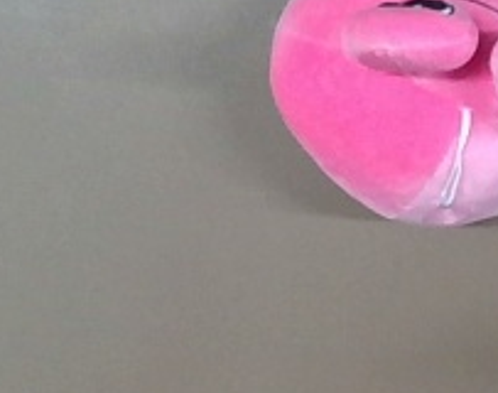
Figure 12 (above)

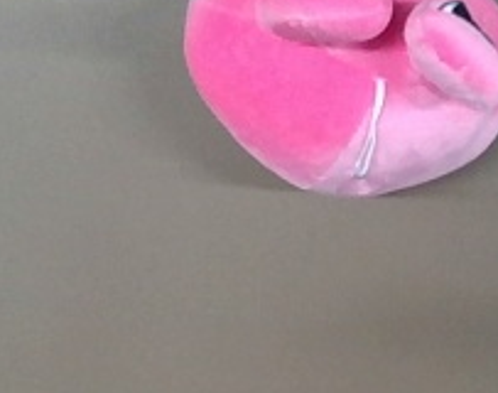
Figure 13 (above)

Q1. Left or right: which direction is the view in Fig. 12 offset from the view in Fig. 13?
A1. left

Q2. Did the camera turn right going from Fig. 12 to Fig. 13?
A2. yes

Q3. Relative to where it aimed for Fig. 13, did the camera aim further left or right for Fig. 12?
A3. left

